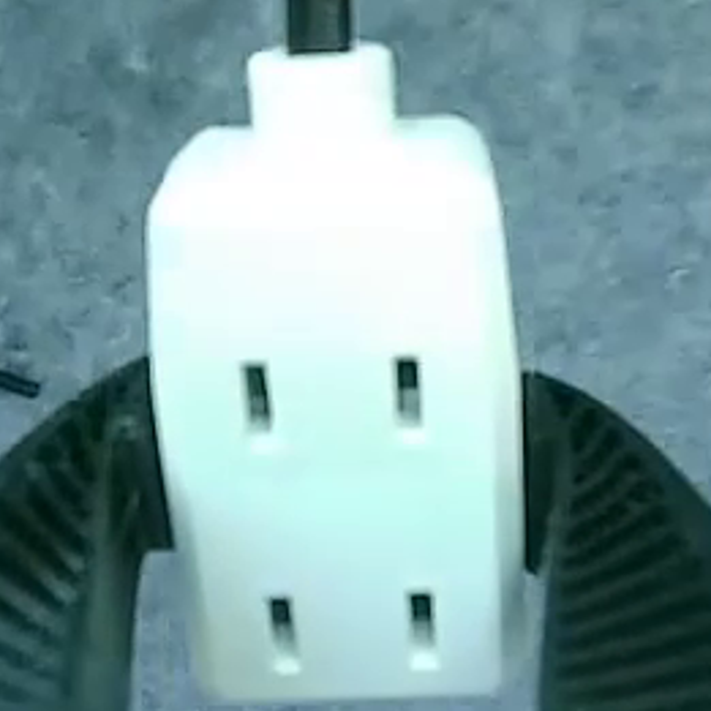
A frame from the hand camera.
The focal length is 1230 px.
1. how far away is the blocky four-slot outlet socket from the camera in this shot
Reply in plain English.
4.3 inches from the camera.
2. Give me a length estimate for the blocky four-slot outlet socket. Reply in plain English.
Somewhere around 2.4 inches.
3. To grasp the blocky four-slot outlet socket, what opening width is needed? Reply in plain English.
Around 1.3 inches, I'd say.
